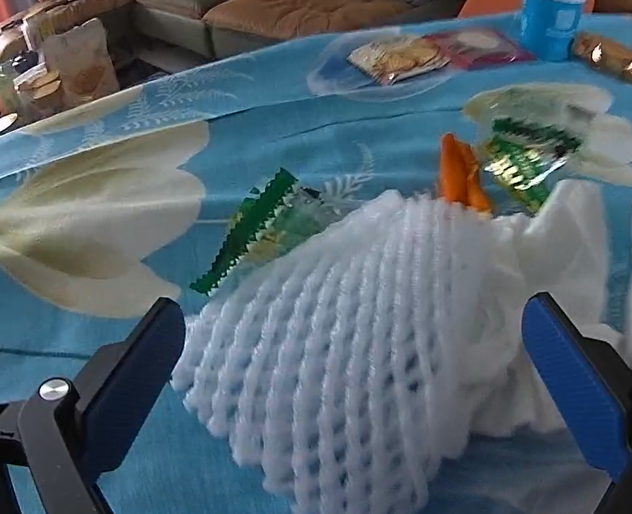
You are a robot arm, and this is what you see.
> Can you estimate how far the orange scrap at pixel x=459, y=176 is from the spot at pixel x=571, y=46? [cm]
About 22.9 centimetres
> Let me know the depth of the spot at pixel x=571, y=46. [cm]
About 28.5 centimetres
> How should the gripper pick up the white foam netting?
Close the fingers gently on it, since it is soft and squashes easily.
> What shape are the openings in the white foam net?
Small, elongated diamond-like gaps
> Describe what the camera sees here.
A gripper with two blue-padded fingers is over a blue cloth with large pale flower prints. Between the fingers are a white foam net sleeve and some crumpled white material, with green wrappers and an orange piece just behind them. Farther back are more packets, a blue container and some brown seating.
